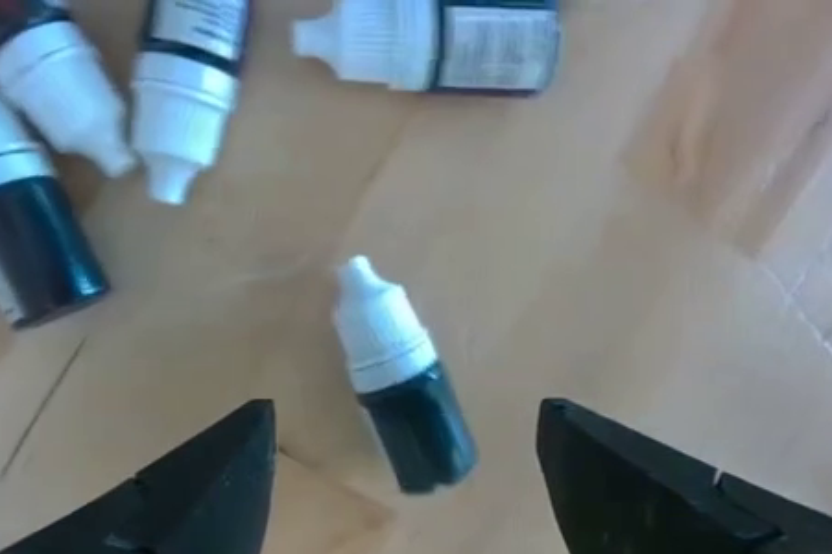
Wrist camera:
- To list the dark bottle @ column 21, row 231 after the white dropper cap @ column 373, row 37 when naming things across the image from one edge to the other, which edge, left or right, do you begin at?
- Right.
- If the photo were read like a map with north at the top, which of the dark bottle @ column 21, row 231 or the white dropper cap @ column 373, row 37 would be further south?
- The dark bottle.
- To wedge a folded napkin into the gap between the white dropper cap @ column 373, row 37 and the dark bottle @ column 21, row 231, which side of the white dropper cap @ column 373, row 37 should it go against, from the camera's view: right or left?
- Left.
